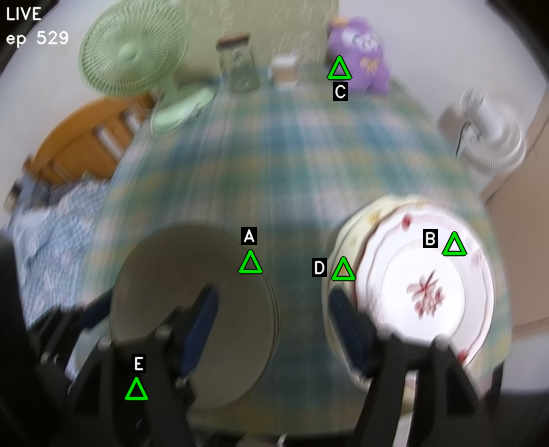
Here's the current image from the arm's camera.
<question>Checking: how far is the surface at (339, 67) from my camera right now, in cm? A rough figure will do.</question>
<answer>35 cm</answer>
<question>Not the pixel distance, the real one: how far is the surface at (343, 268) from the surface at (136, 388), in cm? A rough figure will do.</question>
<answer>18 cm</answer>
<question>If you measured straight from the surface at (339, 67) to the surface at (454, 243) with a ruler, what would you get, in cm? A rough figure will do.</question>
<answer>43 cm</answer>
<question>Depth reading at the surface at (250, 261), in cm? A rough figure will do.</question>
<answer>12 cm</answer>
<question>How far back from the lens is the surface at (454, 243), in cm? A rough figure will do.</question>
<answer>17 cm</answer>
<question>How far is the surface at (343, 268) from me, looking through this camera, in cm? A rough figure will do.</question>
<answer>18 cm</answer>
